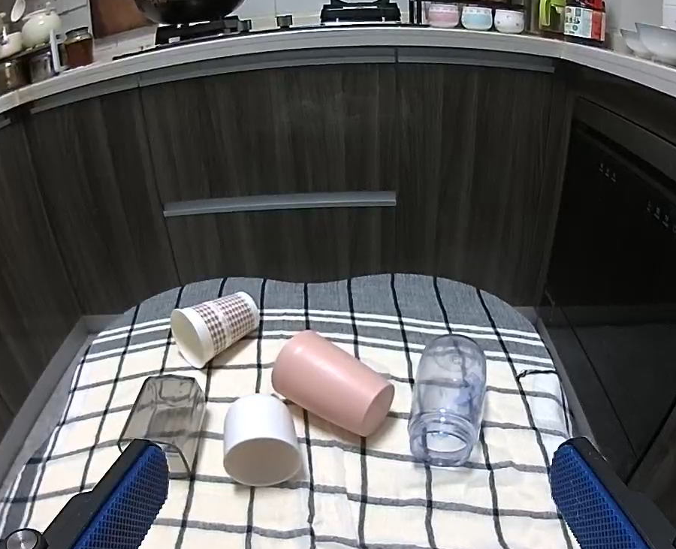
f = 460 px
How much distance separates the camera from the white cup at x=263, y=441? Roughly is fine. Tell me briefly. 36cm or so.
Tell me which of the small table at x=548, y=373 and the dishwasher at x=653, y=245 sits nearer to the lens. Tell me briefly. The closer one is the small table.
I need to know which of the patterned paper cup at x=214, y=324 and the pink cup at x=334, y=382 is farther from the camera. Tell me briefly. That would be the patterned paper cup.
What is the depth value of pixel x=52, y=5? Roughly is fine. Tell me briefly. Maybe 126cm.
